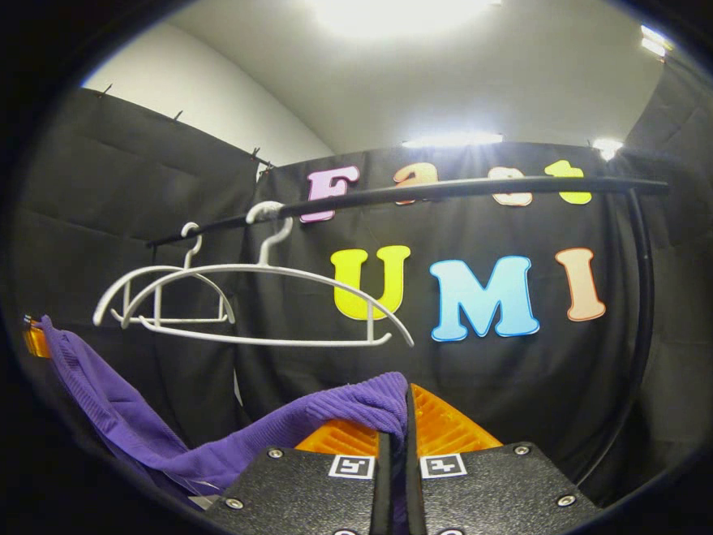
real distance the point at x=399, y=75 to the point at x=521, y=122 - 1.4 m
viewer distance to the point at x=521, y=122 - 1.9 m
sensor-to-point at x=491, y=412 distance - 0.6 m
camera proximity the point at x=472, y=148 vs the point at x=446, y=339 - the point at x=446, y=339
the point at x=446, y=339 → the point at x=491, y=412 length - 0.3 m
the point at x=428, y=121 vs the point at x=399, y=75 closest - the point at x=399, y=75
the point at x=271, y=105 depth - 2.1 m
